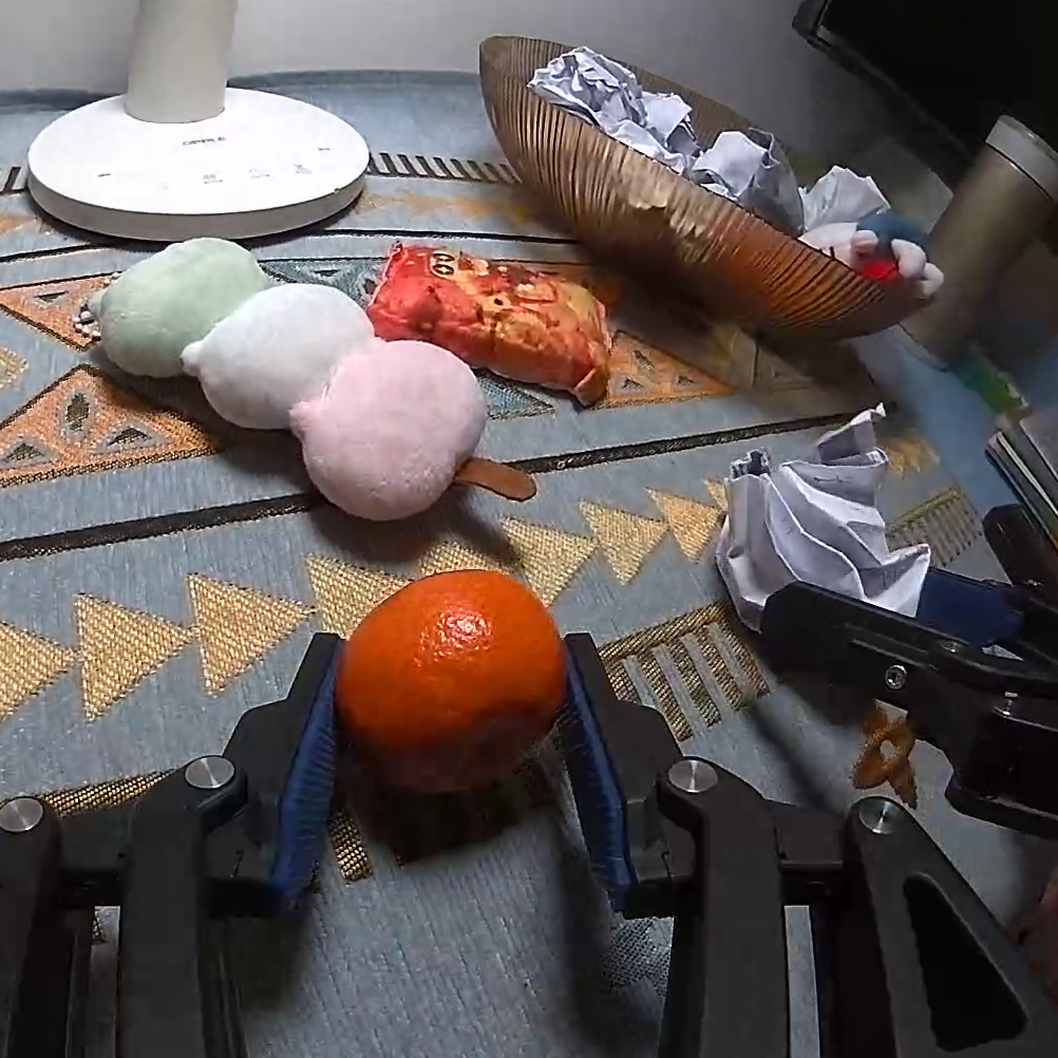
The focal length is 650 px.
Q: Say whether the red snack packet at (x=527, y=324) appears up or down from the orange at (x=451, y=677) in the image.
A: Up
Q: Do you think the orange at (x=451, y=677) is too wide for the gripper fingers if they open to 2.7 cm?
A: Yes
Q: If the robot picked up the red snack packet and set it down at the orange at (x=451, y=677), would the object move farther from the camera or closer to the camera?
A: Closer
